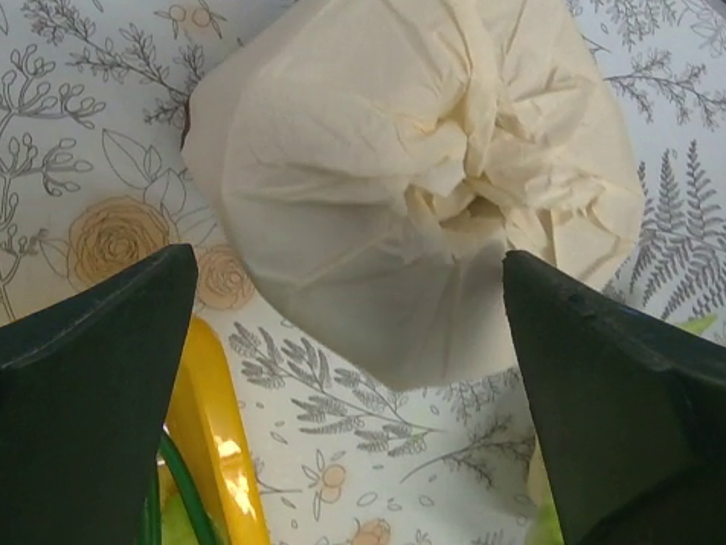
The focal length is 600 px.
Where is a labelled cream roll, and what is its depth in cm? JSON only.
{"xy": [420, 124], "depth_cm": 13.7}
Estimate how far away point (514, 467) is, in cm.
29.7
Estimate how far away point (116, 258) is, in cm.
22.6
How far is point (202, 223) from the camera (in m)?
0.235
